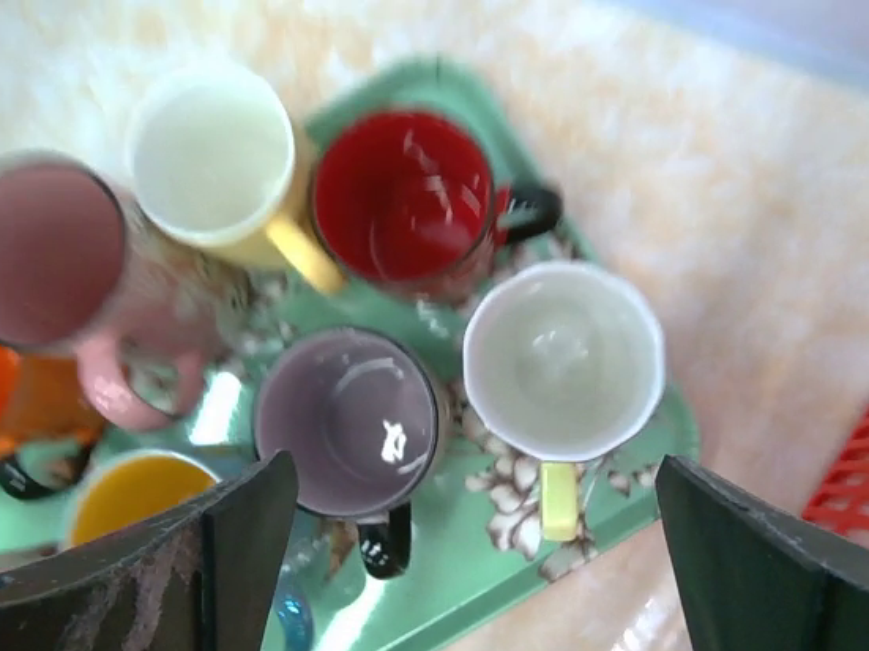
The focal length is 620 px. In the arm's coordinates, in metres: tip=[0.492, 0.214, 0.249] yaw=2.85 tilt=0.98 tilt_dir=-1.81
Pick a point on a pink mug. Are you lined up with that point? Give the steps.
Pink mug: pixel (89, 284)
Spot straight below the gripper: (506, 455)
Error right in the picture ~ -0.177 m
Error up in the picture ~ 0.073 m
Picture right, in the arm's axes = (cos(yaw), sin(yaw)) = (cos(2.85), sin(2.85)) = (-0.958, 0.287)
Picture up, in the arm's axes = (-sin(yaw), cos(yaw)) = (-0.287, -0.958)
Move = error right * picture right + error up * picture up = -0.177 * (-0.958, 0.287) + 0.073 * (-0.287, -0.958) = (0.149, -0.121) m
Goal = tip + move = (0.492, 0.214) + (0.149, -0.121) = (0.641, 0.093) m
Length of the move = sqrt(0.149**2 + (-0.121)**2) = 0.192 m
Lined up (within 0.02 m)? 0.192 >= 0.02, so no
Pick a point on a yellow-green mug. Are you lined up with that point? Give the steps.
Yellow-green mug: pixel (221, 164)
Spot straight below the gripper: (506, 455)
Error right in the picture ~ -0.136 m
Error up in the picture ~ 0.140 m
Picture right, in the arm's axes = (cos(yaw), sin(yaw)) = (cos(2.85), sin(2.85)) = (-0.958, 0.287)
Picture up, in the arm's axes = (-sin(yaw), cos(yaw)) = (-0.287, -0.958)
Move = error right * picture right + error up * picture up = -0.136 * (-0.958, 0.287) + 0.140 * (-0.287, -0.958) = (0.090, -0.173) m
Goal = tip + move = (0.492, 0.214) + (0.090, -0.173) = (0.582, 0.041) m
Length of the move = sqrt(0.090**2 + (-0.173)**2) = 0.195 m
Lined up (within 0.02 m)? 0.195 >= 0.02, so no
